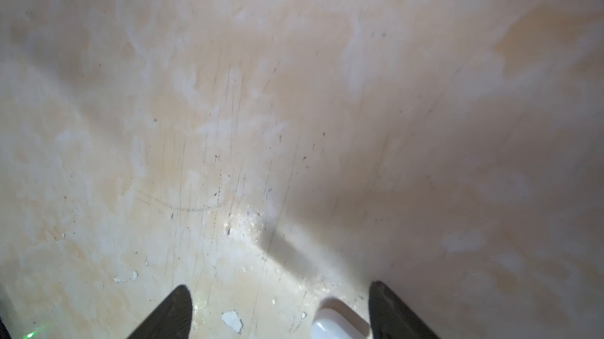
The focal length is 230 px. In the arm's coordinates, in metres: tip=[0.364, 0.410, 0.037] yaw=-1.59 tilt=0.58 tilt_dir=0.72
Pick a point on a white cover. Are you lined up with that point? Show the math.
White cover: pixel (337, 338)
Going straight down, the gripper lands at: (295, 277)
Error right in the picture ~ 0.020 m
Error up in the picture ~ -0.021 m
Picture right, in the arm's axes = (cos(yaw), sin(yaw)) = (cos(-1.59), sin(-1.59)) = (-0.019, -1.000)
Picture up, in the arm's axes = (-sin(yaw), cos(yaw)) = (1.000, -0.019)
Move = error right * picture right + error up * picture up = 0.020 * (-0.019, -1.000) + (-0.021) * (1.000, -0.019) = (-0.021, -0.020) m
Goal = tip + move = (0.364, 0.410) + (-0.021, -0.020) = (0.343, 0.390) m
Length of the move = sqrt((-0.021)**2 + (-0.020)**2) = 0.029 m
Lined up (within 0.02 m)? 0.029 >= 0.02, so no
